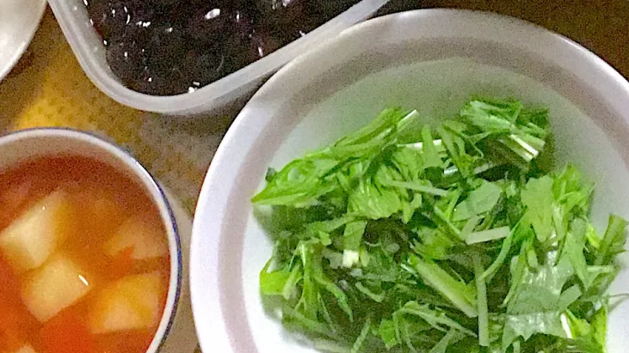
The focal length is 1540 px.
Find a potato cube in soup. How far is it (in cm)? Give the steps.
Location: (37, 232)
Edge pixels: (9, 262), (66, 196)
Size in the image = √((66 - 9)² + (262 - 196)²) = 87 px
True size ≈ 3.2 cm
Distance from the camera = focal length · true size / size in the image = 1540 · 3.2 / 87 = 56.6 cm
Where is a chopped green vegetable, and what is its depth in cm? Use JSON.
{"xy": [448, 259], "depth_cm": 52.9}
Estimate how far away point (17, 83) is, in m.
0.602
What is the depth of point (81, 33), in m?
0.570
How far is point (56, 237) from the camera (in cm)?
55.8
